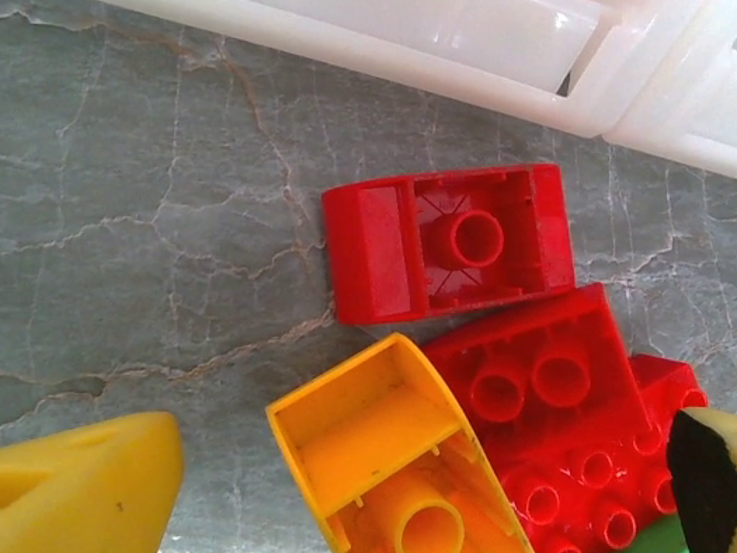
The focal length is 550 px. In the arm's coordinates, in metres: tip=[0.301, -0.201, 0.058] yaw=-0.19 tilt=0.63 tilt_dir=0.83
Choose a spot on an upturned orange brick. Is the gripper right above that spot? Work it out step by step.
Upturned orange brick: pixel (390, 459)
Spot straight below the gripper: (403, 428)
Error right in the picture ≈ -0.003 m
Error up in the picture ≈ -0.005 m
Picture right, in the arm's axes = (cos(yaw), sin(yaw)) = (cos(-0.19), sin(-0.19)) = (0.982, -0.189)
Picture up, in the arm's axes = (-sin(yaw), cos(yaw)) = (0.189, 0.982)
Move = error right × picture right + error up × picture up = -0.003 × (0.982, -0.189) + (-0.005) × (0.189, 0.982) = (-0.004, -0.004) m
New position = tip + move = (0.301, -0.201) + (-0.004, -0.004) = (0.297, -0.205) m
Length of the move = √((-0.004)² + (-0.004)²) = 0.006 m
Lined up (within 0.02 m)? 0.006 < 0.02, so yes
